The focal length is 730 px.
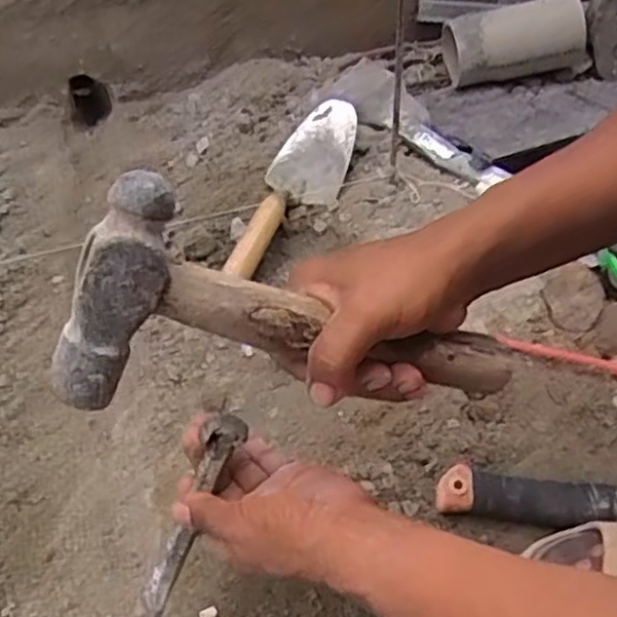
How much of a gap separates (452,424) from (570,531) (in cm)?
14.0

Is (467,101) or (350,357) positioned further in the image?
(467,101)

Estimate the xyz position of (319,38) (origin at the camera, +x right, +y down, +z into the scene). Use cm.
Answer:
(1.5, -39.5, 107.7)

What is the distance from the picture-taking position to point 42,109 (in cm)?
98.5

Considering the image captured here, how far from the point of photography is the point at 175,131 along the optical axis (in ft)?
3.290

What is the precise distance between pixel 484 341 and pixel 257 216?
0.418 m

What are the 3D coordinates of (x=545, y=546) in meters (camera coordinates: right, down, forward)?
(0.169, 0.170, 0.535)

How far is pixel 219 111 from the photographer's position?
3.271ft

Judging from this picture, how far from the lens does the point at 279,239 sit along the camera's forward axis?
2.731 feet

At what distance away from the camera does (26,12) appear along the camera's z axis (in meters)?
0.920

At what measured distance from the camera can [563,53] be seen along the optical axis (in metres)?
1.041

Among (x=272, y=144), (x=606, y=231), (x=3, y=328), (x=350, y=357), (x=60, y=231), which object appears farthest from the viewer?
(x=272, y=144)

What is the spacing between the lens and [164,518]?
0.593 m

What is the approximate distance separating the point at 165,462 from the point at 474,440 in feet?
0.881

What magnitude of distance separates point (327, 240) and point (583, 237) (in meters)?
0.444

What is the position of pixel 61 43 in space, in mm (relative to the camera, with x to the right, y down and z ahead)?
(-328, -352, 954)

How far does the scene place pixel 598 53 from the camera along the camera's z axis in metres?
1.047

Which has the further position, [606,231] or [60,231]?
[60,231]

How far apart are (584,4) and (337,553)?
36.18 inches

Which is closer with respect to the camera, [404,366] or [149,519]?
[404,366]

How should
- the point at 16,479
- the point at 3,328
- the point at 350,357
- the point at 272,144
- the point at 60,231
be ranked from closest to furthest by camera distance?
the point at 350,357 < the point at 16,479 < the point at 3,328 < the point at 60,231 < the point at 272,144

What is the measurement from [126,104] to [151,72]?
58 mm

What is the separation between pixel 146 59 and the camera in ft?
3.306
